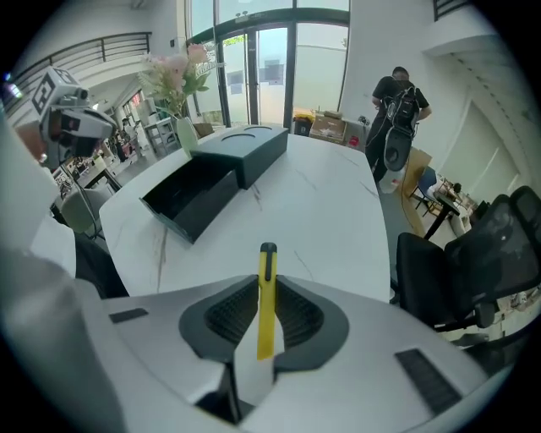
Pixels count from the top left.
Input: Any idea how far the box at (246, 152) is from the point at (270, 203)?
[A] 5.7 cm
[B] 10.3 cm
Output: B
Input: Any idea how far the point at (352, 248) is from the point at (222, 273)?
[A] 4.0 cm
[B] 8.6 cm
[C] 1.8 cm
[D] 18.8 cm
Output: D
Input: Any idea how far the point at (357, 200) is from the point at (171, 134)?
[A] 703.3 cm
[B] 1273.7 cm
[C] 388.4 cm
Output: C
